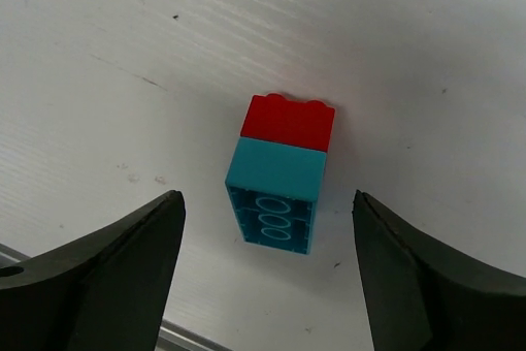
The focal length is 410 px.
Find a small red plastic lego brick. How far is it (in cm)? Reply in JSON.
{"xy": [301, 124], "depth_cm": 14.9}
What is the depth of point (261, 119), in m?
0.150
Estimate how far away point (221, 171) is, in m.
0.195
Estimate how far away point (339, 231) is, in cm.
19.9
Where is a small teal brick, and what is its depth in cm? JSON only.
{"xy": [274, 179], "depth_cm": 13.8}
